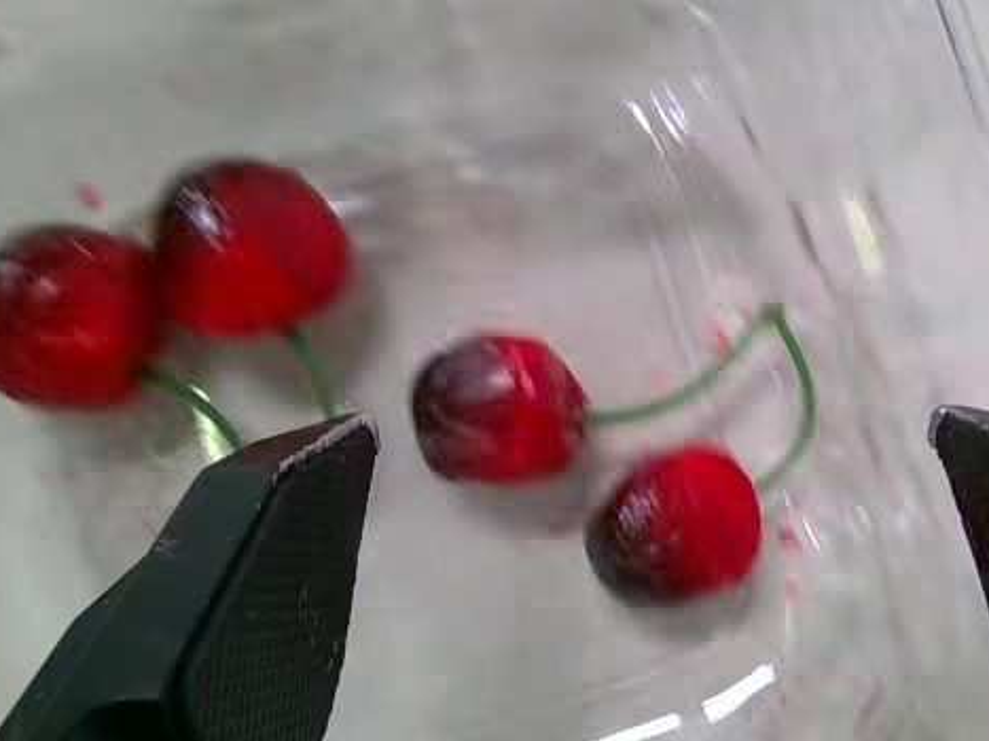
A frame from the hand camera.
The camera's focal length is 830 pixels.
If this picture were rotated 180 degrees, would the red fruit at pixel (62, 318) end up to the left or right of the cherry at pixel (500, 407)? Answer in JSON.
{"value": "right"}

Would pulling the red fruit at pixel (62, 318) to the left bring it closer to the centre of the photo? Answer in JSON.
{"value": "no"}

